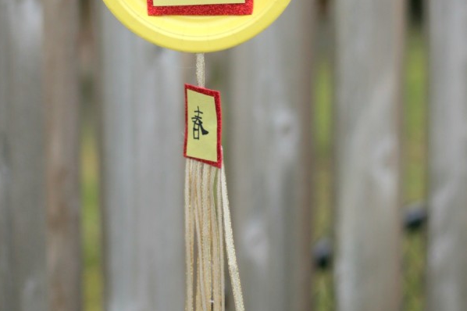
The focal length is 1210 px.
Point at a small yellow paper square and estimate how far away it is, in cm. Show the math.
Location: (203, 125)
Endpoints: (200, 88), (206, 162)
Span in pixels = √((206 − 200)² + (162 − 88)²) = 74 px
Actual span ≈ 6.1 cm
Depth = focal length × actual span ÷ span in pixels = 1210 × 6.1 ÷ 74 = 99.7 cm
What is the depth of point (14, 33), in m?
1.330
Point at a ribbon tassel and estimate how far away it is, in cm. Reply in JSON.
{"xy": [210, 277], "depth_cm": 100.2}
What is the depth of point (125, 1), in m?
0.976
